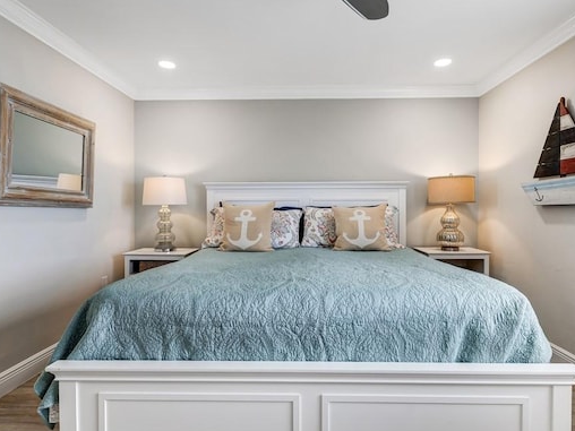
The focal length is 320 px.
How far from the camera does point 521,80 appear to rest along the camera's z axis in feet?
8.49

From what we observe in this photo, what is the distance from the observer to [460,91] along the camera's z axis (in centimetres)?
316

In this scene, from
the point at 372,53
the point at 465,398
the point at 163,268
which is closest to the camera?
the point at 465,398

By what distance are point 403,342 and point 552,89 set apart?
87.7 inches

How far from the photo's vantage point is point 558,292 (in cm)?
222

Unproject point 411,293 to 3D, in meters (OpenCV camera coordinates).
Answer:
(0.53, 0.33, 1.36)

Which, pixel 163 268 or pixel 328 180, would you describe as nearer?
pixel 163 268

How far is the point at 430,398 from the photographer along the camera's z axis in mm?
1281

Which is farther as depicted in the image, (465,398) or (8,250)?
(8,250)

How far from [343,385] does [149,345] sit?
0.82m

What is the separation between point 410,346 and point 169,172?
2.88 metres

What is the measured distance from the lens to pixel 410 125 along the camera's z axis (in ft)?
10.6

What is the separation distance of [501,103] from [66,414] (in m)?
3.70

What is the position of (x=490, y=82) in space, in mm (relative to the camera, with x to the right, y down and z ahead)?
(1899, -1247, 2937)

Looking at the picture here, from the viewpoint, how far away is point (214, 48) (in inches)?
96.5

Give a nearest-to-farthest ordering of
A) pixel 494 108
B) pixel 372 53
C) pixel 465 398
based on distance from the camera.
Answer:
1. pixel 465 398
2. pixel 372 53
3. pixel 494 108

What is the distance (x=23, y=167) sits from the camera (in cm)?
205

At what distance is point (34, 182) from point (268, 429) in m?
2.05

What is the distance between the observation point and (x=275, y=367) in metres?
1.30

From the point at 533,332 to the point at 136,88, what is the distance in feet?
12.1

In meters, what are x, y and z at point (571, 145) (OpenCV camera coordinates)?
(1.86, -0.46, 2.04)

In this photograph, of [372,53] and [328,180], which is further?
[328,180]

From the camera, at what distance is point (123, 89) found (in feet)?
10.4
